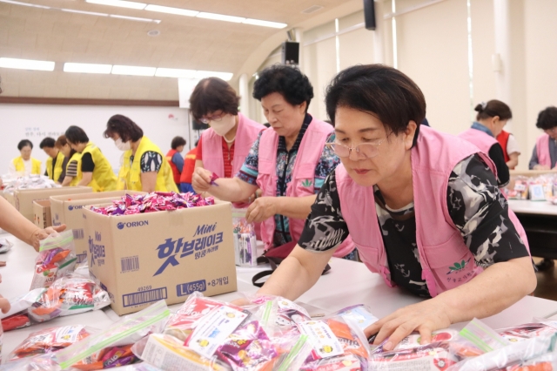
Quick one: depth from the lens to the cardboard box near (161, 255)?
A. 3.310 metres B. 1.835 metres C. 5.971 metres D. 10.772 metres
B.
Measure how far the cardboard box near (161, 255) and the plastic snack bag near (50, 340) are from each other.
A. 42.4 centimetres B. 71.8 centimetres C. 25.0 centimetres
A.
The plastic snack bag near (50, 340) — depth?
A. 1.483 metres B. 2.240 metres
A.
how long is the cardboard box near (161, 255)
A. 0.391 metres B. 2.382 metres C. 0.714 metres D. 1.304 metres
A.
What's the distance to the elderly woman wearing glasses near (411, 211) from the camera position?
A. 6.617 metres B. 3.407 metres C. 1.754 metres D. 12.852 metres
C.
